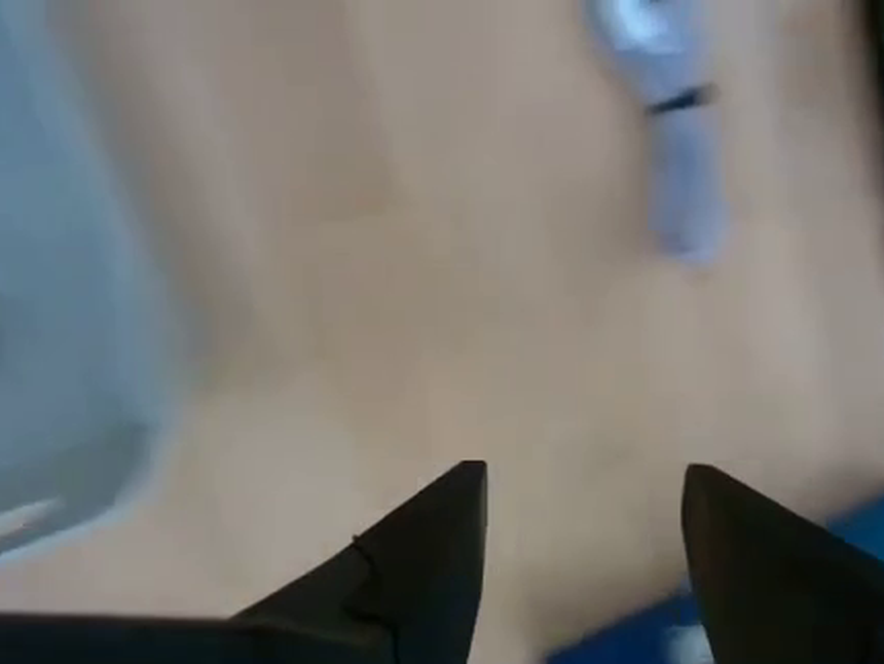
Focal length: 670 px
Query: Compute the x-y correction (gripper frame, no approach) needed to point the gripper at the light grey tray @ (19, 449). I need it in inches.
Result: Left: 6.6 in, down: 1.4 in
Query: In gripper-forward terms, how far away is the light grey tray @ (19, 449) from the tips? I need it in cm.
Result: 8.8 cm
